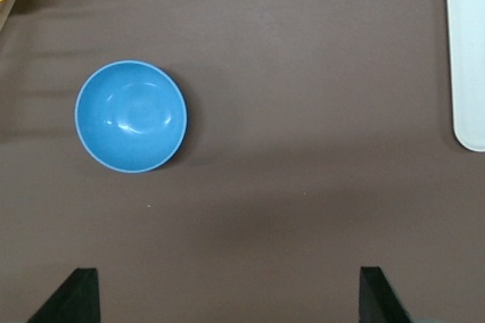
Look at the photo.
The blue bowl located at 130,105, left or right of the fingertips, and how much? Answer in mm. 154 millimeters to the left
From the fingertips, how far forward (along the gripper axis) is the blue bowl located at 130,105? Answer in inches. 15.8 inches
